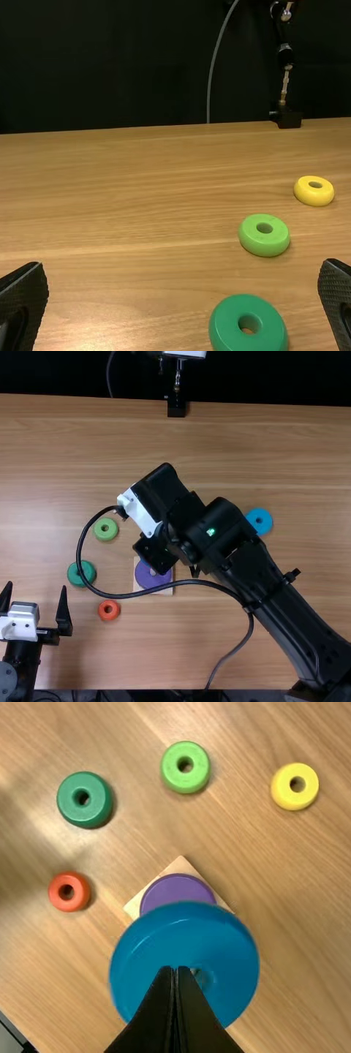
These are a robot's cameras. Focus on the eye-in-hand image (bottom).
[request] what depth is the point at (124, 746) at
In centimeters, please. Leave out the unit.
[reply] 31.1
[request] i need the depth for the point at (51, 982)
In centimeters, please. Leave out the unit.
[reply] 31.9
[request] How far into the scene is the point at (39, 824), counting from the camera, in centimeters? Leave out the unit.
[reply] 31.4
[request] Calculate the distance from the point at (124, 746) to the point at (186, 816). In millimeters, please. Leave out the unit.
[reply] 103
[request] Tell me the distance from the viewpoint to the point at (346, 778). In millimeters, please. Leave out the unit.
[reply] 310
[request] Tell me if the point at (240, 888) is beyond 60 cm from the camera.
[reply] no
